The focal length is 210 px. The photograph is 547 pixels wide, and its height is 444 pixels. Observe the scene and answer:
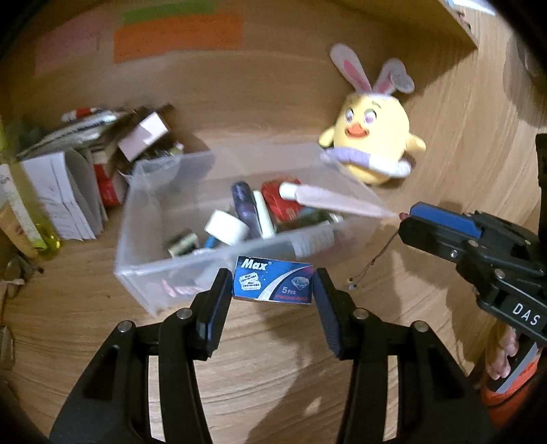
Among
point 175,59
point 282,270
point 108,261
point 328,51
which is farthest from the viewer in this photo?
point 328,51

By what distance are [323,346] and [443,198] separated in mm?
338

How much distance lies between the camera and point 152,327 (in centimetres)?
7.1

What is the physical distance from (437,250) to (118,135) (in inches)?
13.86

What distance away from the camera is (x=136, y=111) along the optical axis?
220mm

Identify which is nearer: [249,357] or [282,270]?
[282,270]

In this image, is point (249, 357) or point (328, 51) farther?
point (328, 51)

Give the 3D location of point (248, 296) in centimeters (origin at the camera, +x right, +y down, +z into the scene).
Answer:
(-1.5, 4.4, 11.6)

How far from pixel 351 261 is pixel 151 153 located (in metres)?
0.313

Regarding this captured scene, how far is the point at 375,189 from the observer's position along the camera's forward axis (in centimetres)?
37.7

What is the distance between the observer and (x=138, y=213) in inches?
7.01

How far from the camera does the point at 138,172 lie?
0.657ft

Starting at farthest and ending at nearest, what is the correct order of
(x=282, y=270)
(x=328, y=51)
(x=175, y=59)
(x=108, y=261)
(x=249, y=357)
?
(x=328, y=51), (x=175, y=59), (x=108, y=261), (x=249, y=357), (x=282, y=270)

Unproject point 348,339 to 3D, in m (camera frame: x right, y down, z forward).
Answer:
(0.028, 0.045, 0.067)

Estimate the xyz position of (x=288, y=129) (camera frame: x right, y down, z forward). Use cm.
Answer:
(3.0, -18.1, 39.1)

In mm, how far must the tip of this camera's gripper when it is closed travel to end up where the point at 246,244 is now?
32

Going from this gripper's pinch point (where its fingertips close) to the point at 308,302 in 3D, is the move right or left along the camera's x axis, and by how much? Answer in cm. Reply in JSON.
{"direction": "right", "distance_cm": 2.1}

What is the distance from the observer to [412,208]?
13.1 cm

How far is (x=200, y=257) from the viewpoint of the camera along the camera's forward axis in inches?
5.33

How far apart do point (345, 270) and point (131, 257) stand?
220mm

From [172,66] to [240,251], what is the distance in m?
0.308

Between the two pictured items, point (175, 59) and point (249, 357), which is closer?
point (249, 357)

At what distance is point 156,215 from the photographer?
24.6 centimetres

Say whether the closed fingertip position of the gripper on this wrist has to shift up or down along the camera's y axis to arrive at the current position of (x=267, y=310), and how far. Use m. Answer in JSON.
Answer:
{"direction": "down", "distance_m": 0.051}

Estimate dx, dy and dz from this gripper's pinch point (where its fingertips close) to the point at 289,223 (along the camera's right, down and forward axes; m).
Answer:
(0.017, -0.032, 0.076)

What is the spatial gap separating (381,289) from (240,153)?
245 mm

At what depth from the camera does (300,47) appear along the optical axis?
276 millimetres
